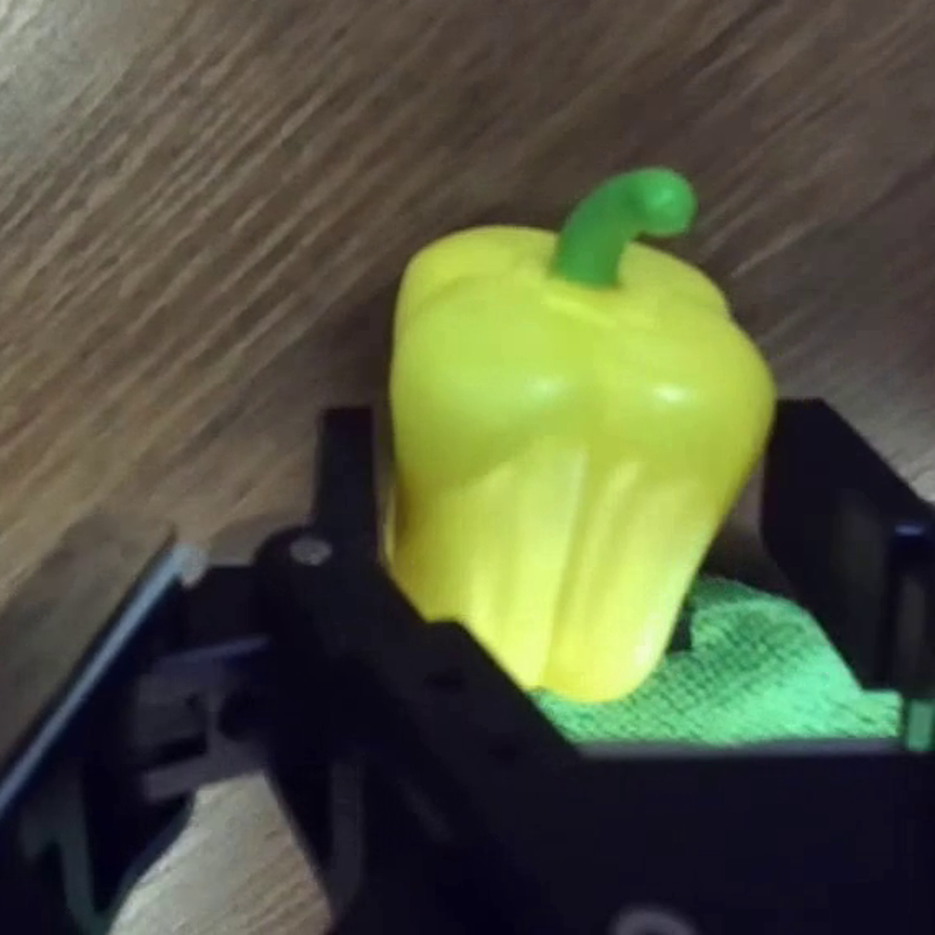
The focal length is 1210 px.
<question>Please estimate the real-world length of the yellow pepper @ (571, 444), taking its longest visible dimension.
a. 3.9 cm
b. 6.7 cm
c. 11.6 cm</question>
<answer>b</answer>
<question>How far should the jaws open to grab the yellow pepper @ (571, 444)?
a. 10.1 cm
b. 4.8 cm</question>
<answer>b</answer>
